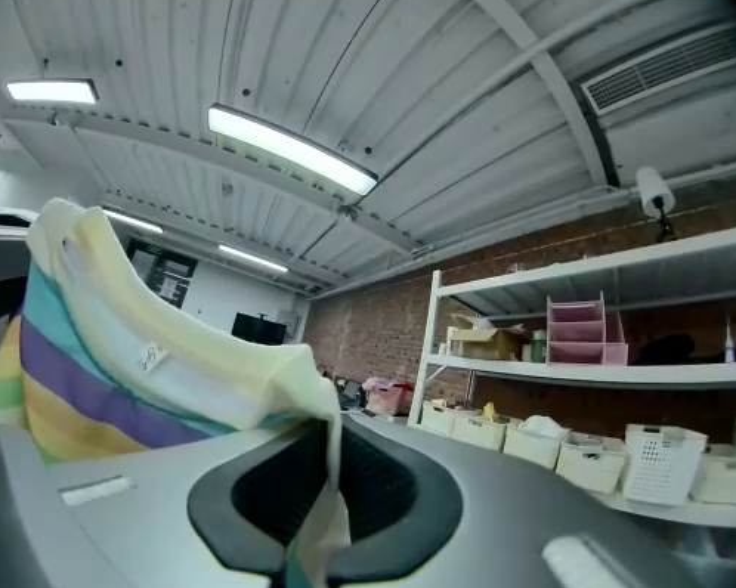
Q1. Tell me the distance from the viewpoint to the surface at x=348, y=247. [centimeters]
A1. 332.8 centimeters.

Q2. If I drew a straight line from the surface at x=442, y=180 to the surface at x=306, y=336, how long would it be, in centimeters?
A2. 400.8 centimeters.

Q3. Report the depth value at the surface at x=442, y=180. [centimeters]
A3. 182.1 centimeters.

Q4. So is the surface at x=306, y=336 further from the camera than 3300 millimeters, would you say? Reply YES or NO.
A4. YES.

